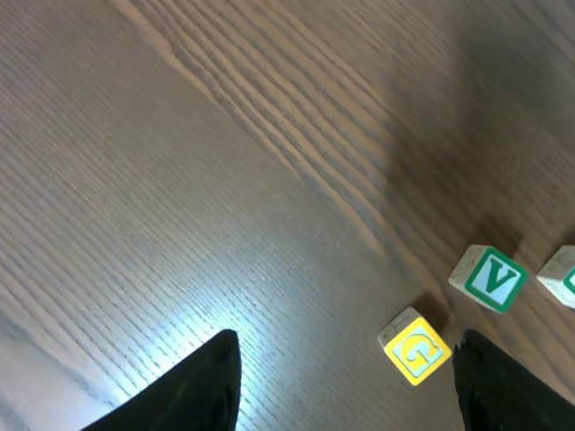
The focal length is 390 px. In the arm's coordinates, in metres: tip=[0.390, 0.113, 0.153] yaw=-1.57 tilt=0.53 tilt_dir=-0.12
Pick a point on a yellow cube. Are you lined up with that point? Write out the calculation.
Yellow cube: pixel (418, 351)
Where the gripper would land: (325, 284)
Gap right in the picture ≈ 0.054 m
Gap up in the picture ≈ -0.035 m
Picture right, in the arm's axes = (cos(yaw), sin(yaw)) = (cos(-1.57), sin(-1.57)) = (0.001, -1.000)
Picture up, in the arm's axes = (-sin(yaw), cos(yaw)) = (1.000, 0.001)
Move = gap right × picture right + gap up × picture up = 0.054 × (0.001, -1.000) + (-0.035) × (1.000, 0.001) = (-0.035, -0.054) m
New position = tip + move = (0.390, 0.113) + (-0.035, -0.054) = (0.355, 0.059) m
Distance to move = √((-0.035)² + (-0.054)²) = 0.064 m
Lined up (within 0.02 m)? 0.064 ≥ 0.02, so no
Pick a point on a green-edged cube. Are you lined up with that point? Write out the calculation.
Green-edged cube: pixel (488, 275)
Where the gripper would land: (325, 284)
Gap right in the picture ≈ 0.095 m
Gap up in the picture ≈ 0.009 m
Picture right, in the arm's axes = (cos(yaw), sin(yaw)) = (cos(-1.57), sin(-1.57)) = (0.001, -1.000)
Picture up, in the arm's axes = (-sin(yaw), cos(yaw)) = (1.000, 0.001)
Move = gap right × picture right + gap up × picture up = 0.095 × (0.001, -1.000) + 0.009 × (1.000, 0.001) = (0.009, -0.095) m
New position = tip + move = (0.390, 0.113) + (0.009, -0.095) = (0.399, 0.018) m
Distance to move = √(0.009² + (-0.095)²) = 0.095 m
Lined up (within 0.02 m)? 0.095 ≥ 0.02, so no
